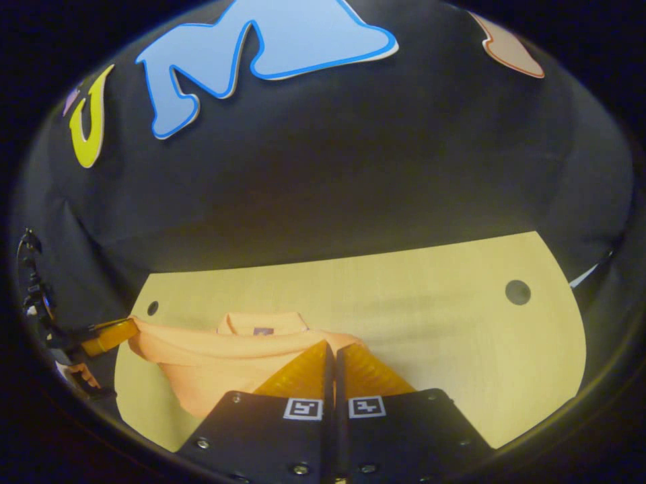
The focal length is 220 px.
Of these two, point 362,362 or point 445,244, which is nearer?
point 362,362

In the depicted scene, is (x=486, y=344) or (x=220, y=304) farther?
(x=220, y=304)

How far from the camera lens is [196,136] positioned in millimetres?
239

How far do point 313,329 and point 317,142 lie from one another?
32.9cm

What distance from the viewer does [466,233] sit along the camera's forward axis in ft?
1.194

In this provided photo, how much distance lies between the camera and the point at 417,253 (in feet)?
1.336

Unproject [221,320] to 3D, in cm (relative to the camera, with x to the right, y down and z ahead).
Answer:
(-21.9, 19.0, 40.0)

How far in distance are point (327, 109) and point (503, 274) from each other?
0.427 meters

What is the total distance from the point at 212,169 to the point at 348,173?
207 millimetres

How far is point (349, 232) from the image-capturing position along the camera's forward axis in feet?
1.271

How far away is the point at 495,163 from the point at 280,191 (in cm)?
34.2

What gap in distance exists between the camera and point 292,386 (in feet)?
0.261

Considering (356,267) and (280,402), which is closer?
(280,402)

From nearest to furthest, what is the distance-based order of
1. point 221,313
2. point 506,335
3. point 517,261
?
point 506,335 → point 517,261 → point 221,313

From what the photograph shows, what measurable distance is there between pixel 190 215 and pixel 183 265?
248mm

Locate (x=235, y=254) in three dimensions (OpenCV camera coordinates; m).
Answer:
(-0.197, 0.031, 0.462)

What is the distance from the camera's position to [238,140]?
249 mm

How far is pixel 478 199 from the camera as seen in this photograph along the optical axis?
0.968ft

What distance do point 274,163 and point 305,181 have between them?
0.173ft

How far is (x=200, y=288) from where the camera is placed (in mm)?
493

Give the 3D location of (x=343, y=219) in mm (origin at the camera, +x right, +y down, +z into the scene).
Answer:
(34, -43, 360)

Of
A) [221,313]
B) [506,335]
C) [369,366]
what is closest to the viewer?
[369,366]

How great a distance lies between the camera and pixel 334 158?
26.8 centimetres
